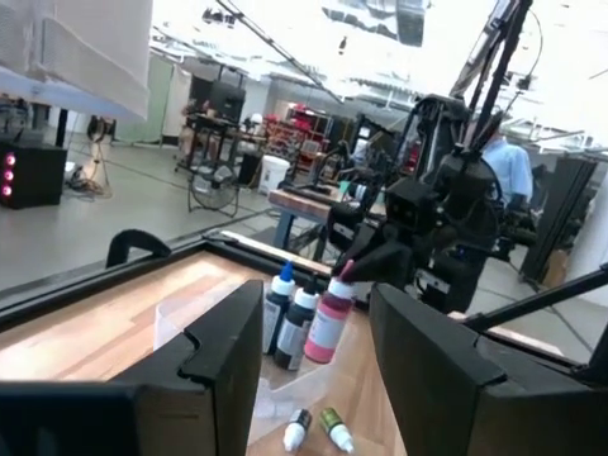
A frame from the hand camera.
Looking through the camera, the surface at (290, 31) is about 5.36 meters away.
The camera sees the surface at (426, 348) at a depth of 0.08 meters.
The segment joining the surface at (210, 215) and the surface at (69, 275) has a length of 2.35 meters.
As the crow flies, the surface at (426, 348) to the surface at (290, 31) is 5.90 meters.
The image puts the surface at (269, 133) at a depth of 5.51 meters.
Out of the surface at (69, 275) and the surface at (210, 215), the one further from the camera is the surface at (210, 215).
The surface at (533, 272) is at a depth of 4.47 meters.
